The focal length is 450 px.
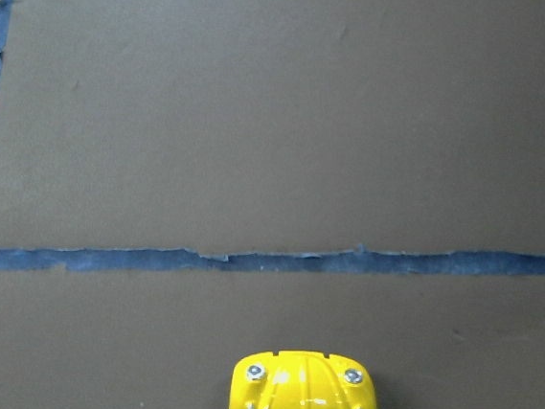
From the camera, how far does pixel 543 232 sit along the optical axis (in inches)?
7.17

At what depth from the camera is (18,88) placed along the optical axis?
0.676 ft

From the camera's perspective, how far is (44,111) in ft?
0.665

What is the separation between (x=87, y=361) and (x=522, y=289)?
17.4 centimetres

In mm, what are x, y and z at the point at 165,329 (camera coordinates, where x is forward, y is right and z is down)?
(177, -43, 49)

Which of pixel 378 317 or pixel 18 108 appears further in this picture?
pixel 18 108

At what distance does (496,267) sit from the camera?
0.179m

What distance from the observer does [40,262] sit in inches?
7.29

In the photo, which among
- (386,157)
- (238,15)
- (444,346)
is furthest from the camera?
(238,15)

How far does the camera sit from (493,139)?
0.633ft

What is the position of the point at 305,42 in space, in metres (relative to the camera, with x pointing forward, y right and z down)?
(0.208, 0.015, -0.076)

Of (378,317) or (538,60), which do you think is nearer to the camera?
(378,317)

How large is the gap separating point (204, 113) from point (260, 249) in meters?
0.067

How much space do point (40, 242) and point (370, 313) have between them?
0.457 ft

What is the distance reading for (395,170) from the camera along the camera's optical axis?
19.1cm

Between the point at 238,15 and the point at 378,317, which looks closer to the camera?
the point at 378,317

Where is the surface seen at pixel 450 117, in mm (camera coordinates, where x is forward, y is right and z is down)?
(196, 78, -38)

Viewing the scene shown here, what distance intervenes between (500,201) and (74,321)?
0.595ft

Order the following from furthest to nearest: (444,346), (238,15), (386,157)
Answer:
1. (238,15)
2. (386,157)
3. (444,346)

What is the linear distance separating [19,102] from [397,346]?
197 mm

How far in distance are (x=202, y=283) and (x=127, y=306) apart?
31 mm

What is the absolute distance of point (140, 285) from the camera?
0.596 ft

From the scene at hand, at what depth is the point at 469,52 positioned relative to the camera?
204 millimetres
